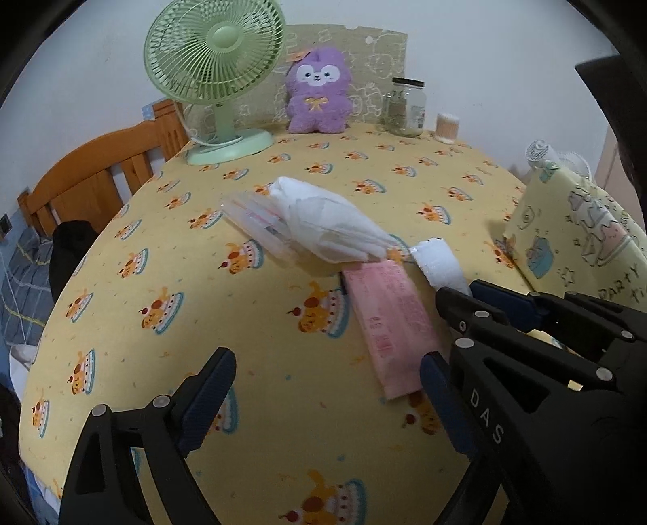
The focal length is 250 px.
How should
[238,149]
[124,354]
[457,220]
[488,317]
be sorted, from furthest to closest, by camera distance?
[238,149] > [457,220] > [124,354] > [488,317]

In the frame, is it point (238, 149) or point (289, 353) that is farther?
point (238, 149)

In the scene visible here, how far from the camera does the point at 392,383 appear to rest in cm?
11.5

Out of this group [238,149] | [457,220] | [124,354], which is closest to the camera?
[124,354]

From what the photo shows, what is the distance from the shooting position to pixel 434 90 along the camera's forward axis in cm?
46.2

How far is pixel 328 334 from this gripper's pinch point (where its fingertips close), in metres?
0.012

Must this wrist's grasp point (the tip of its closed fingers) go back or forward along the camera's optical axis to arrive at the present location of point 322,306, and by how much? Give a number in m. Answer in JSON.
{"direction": "forward", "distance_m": 0.024}

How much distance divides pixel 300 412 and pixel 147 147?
72.1cm

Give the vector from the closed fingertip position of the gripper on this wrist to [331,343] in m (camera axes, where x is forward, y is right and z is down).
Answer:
(0.006, 0.003, 0.000)

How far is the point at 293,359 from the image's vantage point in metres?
0.130

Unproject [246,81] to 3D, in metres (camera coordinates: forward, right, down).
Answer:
(0.270, -0.121, -0.303)

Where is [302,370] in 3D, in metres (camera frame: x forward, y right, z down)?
(0.126, -0.013, 0.047)

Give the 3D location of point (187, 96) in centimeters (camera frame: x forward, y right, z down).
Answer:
(23.5, -19.5, -26.2)

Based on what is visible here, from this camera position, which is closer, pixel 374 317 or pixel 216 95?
pixel 374 317

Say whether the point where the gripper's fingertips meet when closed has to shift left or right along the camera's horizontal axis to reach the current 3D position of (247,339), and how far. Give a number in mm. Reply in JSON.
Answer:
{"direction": "left", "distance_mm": 46}

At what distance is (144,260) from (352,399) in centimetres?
21.3

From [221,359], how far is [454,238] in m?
0.209

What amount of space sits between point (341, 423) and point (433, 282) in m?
0.099

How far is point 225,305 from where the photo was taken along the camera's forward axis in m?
0.156

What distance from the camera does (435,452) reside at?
0.301ft

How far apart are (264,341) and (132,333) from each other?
0.103 metres

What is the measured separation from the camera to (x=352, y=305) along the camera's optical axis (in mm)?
155

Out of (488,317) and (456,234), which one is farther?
(456,234)

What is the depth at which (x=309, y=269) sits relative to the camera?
0.583 ft

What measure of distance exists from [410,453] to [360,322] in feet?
0.261

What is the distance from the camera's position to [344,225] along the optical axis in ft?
0.463

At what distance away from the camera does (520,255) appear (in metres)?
0.171
